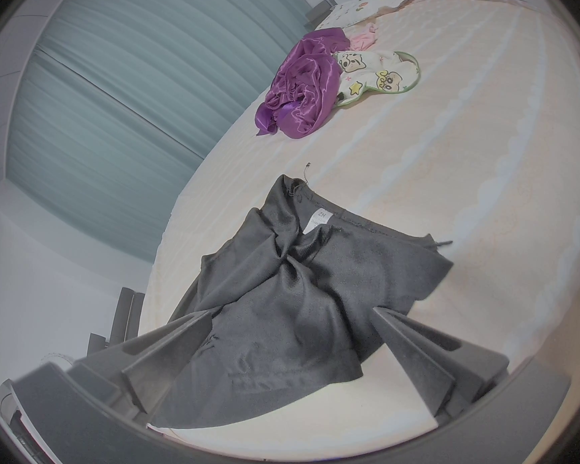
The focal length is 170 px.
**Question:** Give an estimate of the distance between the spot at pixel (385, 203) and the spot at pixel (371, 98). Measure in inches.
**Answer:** around 7.3 inches

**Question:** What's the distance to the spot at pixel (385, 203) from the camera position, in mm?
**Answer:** around 132 millimeters

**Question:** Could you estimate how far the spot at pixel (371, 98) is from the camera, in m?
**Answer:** around 0.198 meters

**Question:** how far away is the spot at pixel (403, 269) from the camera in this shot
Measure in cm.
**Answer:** around 9.3 centimeters

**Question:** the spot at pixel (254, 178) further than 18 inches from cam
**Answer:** no

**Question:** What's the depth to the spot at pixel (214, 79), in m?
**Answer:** around 1.057 meters

